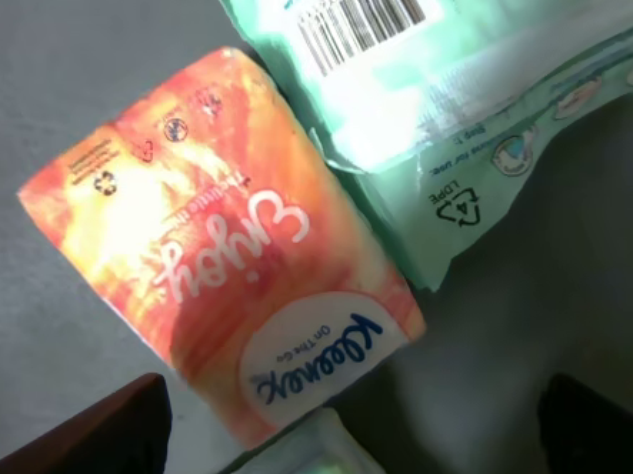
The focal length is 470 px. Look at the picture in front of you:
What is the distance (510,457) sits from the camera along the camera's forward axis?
0.146 m

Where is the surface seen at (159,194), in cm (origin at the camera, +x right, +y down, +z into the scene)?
(-3.1, -0.8, 9.5)

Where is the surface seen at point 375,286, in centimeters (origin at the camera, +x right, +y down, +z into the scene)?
(1.3, 1.1, 9.9)

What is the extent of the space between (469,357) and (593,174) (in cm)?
6.6

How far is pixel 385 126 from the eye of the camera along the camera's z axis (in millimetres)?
94

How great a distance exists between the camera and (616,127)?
12.7 centimetres

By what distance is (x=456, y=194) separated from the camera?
103 mm

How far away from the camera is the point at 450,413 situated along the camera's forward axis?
0.461 feet

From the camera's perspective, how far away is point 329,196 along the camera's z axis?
0.097m

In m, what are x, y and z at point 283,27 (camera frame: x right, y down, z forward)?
(-0.007, -0.043, 0.096)

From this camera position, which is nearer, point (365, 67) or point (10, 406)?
point (365, 67)

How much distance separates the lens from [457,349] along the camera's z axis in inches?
5.38

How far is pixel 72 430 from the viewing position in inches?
2.94

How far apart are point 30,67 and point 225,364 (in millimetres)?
81

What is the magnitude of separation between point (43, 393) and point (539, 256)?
143 mm

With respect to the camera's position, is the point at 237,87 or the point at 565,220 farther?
the point at 565,220

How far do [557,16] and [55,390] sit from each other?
150mm

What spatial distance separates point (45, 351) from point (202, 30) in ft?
0.298

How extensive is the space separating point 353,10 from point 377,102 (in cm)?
1.8

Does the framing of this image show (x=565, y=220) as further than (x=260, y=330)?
Yes

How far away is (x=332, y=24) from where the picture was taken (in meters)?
0.092
